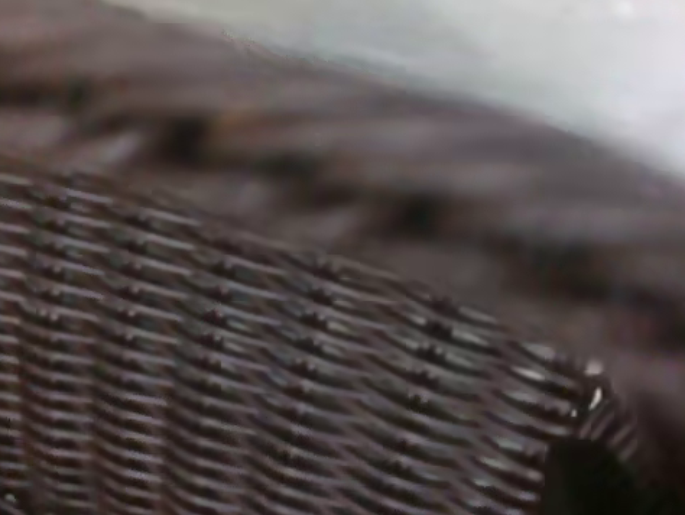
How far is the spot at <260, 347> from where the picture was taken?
22.9 centimetres
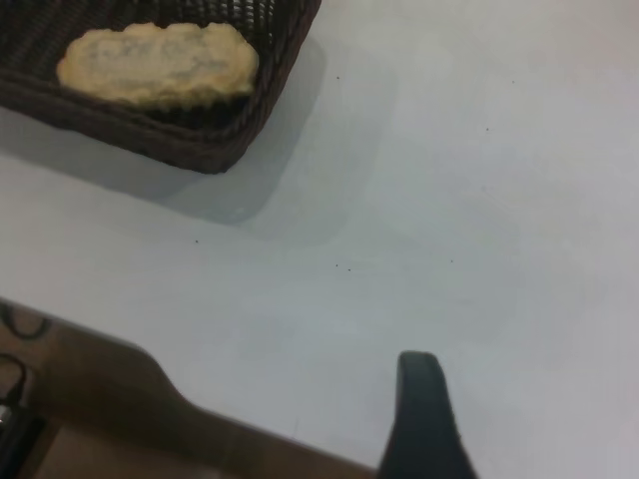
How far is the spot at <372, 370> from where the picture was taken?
42.9 centimetres
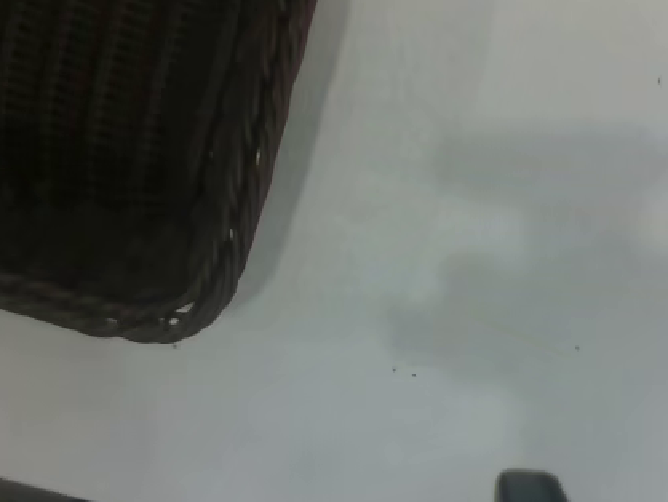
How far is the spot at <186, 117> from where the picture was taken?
44.9 centimetres
